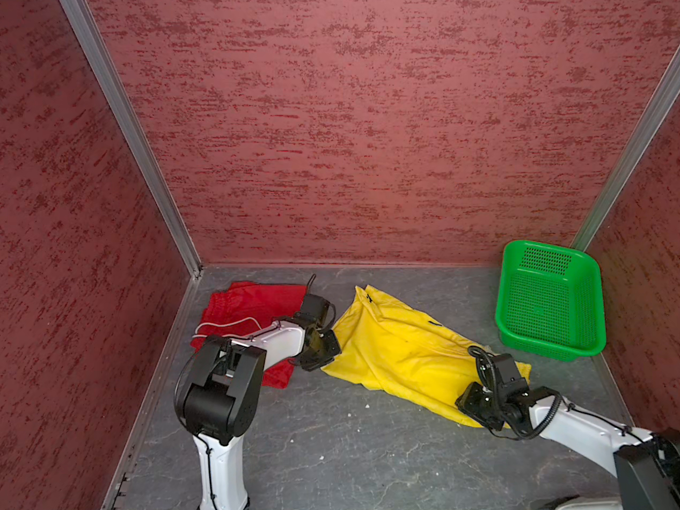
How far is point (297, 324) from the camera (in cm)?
74.9
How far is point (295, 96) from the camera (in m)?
0.860
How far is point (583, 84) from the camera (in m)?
0.850
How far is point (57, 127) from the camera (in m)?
0.714
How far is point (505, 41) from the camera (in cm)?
78.3
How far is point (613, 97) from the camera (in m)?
0.875
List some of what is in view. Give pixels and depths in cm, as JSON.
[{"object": "green plastic basket", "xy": [550, 304], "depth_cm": 113.7}]
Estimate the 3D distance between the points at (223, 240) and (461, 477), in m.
0.932
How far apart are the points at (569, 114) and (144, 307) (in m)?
1.140
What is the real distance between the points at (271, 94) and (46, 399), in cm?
74.9
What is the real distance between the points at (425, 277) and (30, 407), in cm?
97.9
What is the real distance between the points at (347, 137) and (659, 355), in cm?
88.7
